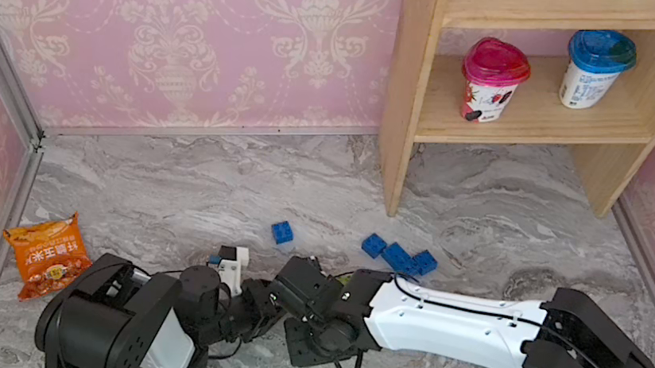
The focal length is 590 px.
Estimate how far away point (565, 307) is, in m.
0.503
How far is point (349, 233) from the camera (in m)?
1.070
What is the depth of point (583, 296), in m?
0.512
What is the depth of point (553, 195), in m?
1.133
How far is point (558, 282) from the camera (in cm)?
100.9
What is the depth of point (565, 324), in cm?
53.5
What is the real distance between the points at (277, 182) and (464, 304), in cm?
62.7
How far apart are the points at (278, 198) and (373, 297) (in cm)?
50.8
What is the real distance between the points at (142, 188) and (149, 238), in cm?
11.8
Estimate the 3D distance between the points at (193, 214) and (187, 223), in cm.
2.1
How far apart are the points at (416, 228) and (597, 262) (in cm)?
31.4
